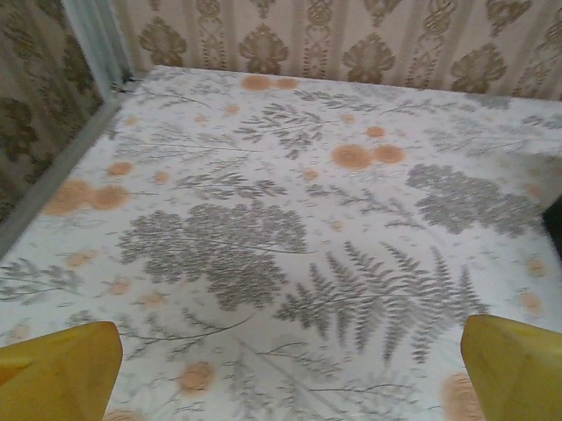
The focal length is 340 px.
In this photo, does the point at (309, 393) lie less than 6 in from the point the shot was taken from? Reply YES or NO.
NO
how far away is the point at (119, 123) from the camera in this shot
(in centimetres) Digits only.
39
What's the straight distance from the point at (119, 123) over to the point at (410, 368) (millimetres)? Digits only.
382
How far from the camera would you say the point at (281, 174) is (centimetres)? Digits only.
34
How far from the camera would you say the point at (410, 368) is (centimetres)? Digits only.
23
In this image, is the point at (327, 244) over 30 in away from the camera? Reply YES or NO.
NO
